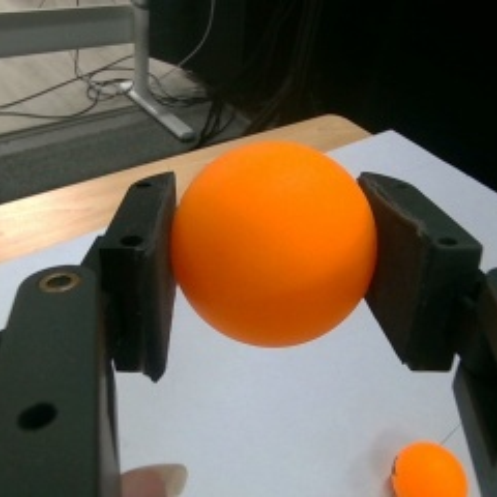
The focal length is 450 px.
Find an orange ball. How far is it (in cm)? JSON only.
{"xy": [272, 232], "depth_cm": 9.1}
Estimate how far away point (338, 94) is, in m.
1.61
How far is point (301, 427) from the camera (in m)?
0.29
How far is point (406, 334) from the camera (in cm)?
8.8
